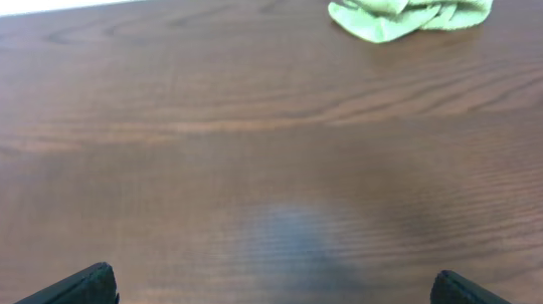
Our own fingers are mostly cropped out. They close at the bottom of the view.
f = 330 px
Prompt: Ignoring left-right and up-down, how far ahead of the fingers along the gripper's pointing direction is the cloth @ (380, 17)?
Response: Approximately 38.2 cm

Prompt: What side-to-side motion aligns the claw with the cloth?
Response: Right: 13.5 cm

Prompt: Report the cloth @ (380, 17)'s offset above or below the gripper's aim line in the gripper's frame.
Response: Up: 8.0 cm

